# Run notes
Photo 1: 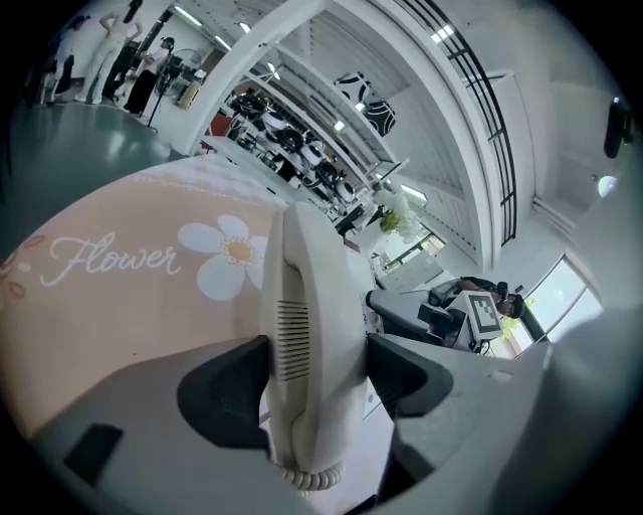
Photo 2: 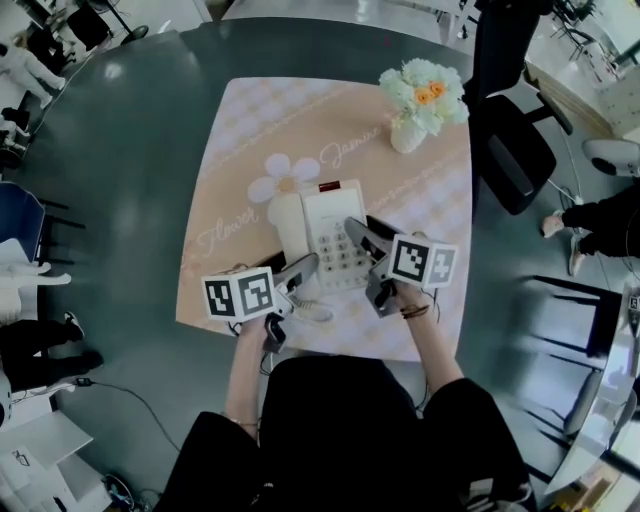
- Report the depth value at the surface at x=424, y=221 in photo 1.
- Estimated at 4.2 meters.
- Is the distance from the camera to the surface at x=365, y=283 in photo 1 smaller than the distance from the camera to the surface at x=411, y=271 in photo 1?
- yes
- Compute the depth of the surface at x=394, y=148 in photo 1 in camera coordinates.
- Depth: 2.9 meters.
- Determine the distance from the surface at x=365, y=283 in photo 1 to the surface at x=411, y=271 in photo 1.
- 4.0 meters
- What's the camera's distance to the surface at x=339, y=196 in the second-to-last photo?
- Around 1.7 meters.
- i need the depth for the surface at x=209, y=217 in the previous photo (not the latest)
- The camera is 0.2 meters from the surface at x=209, y=217 in the previous photo (not the latest).
